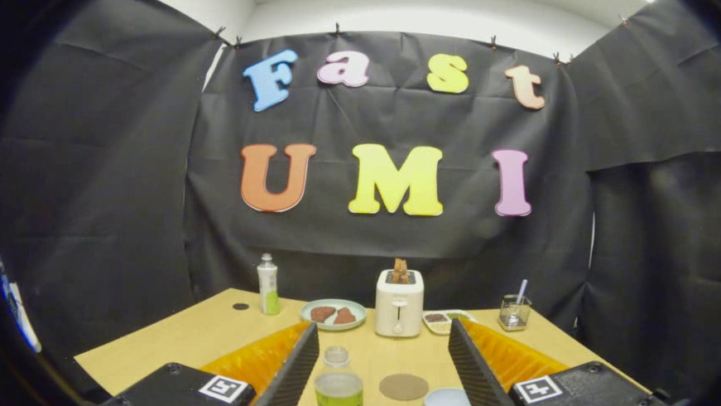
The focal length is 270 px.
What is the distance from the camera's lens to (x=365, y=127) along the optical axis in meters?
0.99

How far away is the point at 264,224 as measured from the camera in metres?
0.95

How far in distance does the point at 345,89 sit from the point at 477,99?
0.55 meters

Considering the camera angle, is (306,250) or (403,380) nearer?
(403,380)

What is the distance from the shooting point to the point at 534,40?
957 mm

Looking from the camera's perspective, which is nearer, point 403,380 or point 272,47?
point 403,380

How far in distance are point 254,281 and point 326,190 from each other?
19.28 inches

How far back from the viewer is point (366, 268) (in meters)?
0.91

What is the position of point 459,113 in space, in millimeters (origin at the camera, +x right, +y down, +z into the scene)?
(389, -418, 971)

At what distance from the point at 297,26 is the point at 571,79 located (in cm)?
145.1

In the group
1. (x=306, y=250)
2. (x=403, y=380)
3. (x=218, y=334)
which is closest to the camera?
(x=403, y=380)

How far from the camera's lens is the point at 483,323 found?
0.67 metres

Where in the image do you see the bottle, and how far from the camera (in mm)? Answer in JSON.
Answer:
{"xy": [338, 393], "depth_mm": 220}

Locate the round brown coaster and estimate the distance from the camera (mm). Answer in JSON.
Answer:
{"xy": [404, 386], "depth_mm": 374}

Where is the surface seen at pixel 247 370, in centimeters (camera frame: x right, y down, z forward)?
(-5.0, 7.9, 8.3)

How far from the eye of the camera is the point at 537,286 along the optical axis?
85.5cm

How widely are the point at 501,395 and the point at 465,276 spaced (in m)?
0.93

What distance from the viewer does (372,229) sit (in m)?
0.93

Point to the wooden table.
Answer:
(174, 343)

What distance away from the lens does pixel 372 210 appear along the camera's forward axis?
94.7 centimetres

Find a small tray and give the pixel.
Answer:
(446, 319)
